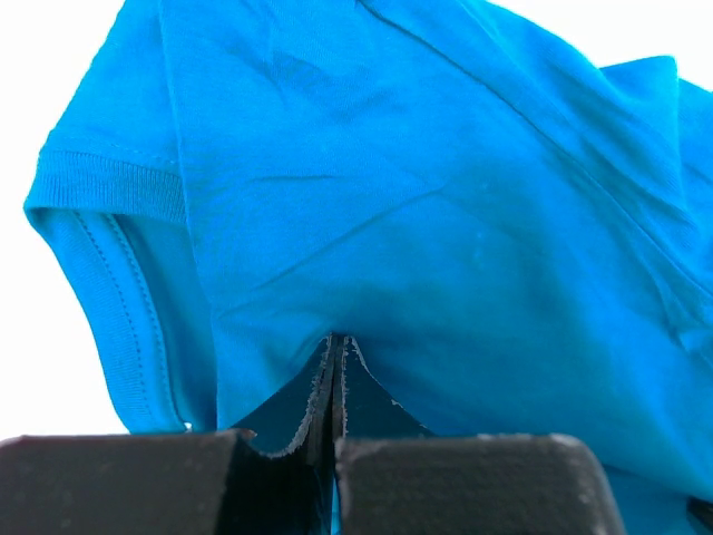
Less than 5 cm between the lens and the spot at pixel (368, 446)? Yes.
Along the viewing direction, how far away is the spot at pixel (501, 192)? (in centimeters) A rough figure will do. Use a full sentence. The distance from the camera to the spot at pixel (501, 192) comes out to 13 cm.
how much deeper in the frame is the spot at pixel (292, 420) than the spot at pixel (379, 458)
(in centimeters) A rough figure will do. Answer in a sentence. The front-to-back separation from the spot at pixel (379, 458) back to the spot at pixel (292, 420) is 5 cm.
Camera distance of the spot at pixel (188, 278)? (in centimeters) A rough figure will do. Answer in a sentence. Looking through the camera, the spot at pixel (188, 278) is about 15 cm away.
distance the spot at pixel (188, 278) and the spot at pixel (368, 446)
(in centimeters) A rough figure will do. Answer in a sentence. Measured in 3D, the distance from the spot at pixel (188, 278) to the spot at pixel (368, 446) is 13 cm.
